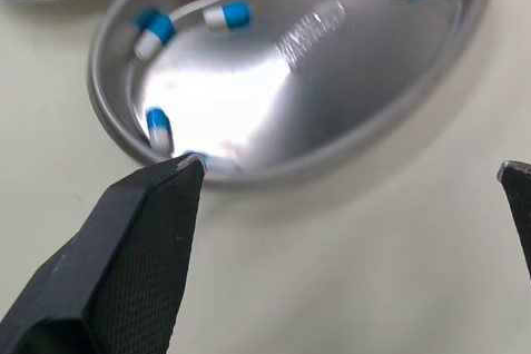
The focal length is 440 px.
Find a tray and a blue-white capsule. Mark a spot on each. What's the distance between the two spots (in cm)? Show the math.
Tray: pixel (277, 97), depth ~ 18.3 cm
Blue-white capsule: pixel (158, 32), depth ~ 18.9 cm
Difference in the image plane ~ 6.0 cm
Depth difference = 18.9 - 18.3 = 0.6 cm
Straight-line distance = sqrt(difference in the image plane**2 + depth difference**2) = sqrt(6.0**2 + 0.6**2) = 6.0 cm
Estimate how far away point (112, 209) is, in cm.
6.8
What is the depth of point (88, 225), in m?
0.065
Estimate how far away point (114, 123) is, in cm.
15.3
